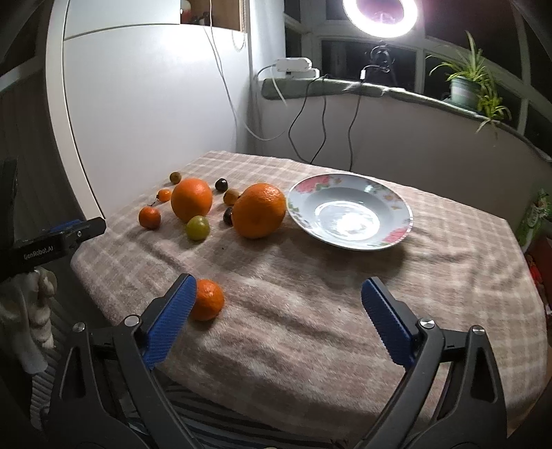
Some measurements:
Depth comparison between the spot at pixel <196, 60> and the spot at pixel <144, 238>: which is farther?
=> spot at pixel <196, 60>
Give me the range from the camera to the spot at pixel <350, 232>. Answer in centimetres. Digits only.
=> 26.8
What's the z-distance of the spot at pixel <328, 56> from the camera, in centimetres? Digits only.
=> 109.7
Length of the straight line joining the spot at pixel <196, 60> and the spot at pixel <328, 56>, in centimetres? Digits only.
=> 109.4
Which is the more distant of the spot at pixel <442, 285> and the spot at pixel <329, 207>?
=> spot at pixel <329, 207>
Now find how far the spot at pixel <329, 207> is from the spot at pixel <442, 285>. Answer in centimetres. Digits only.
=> 19.9
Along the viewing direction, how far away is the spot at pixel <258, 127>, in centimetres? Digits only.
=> 76.7
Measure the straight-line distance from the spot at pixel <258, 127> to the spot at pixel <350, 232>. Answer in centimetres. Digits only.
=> 64.2
